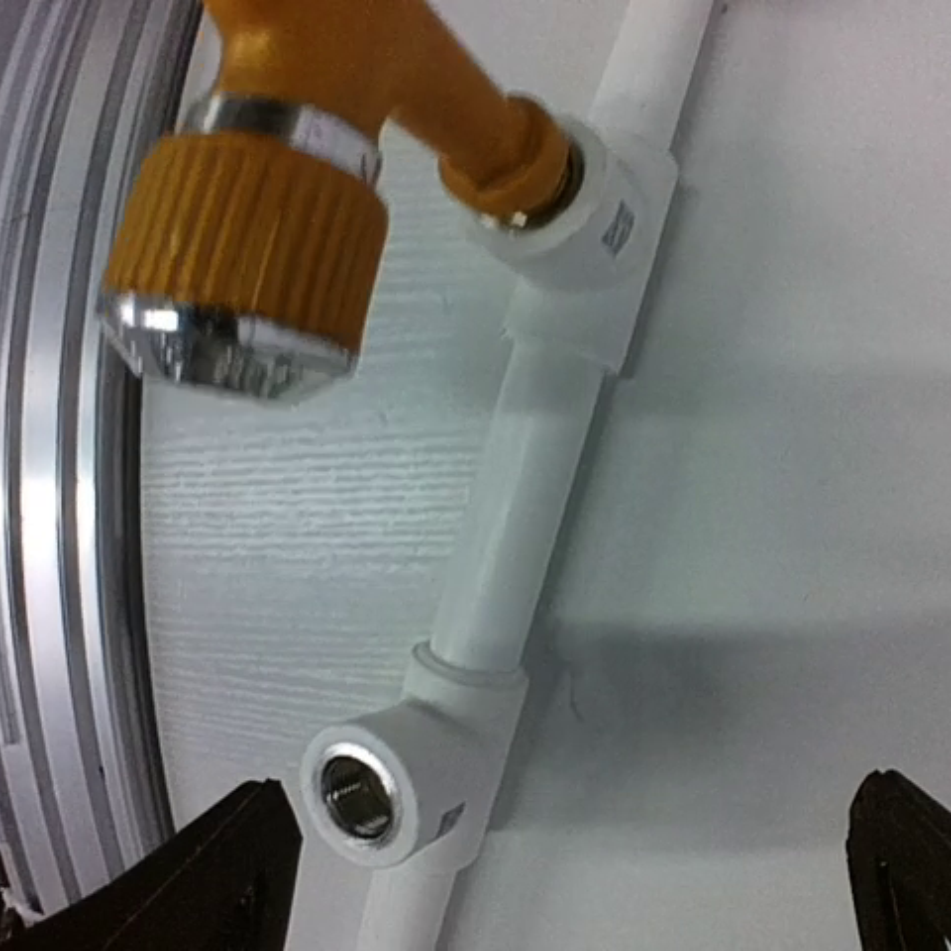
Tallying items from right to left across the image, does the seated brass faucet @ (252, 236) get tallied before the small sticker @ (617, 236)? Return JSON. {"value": "no"}
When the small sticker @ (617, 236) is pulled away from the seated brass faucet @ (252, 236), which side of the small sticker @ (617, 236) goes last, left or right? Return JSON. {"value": "left"}
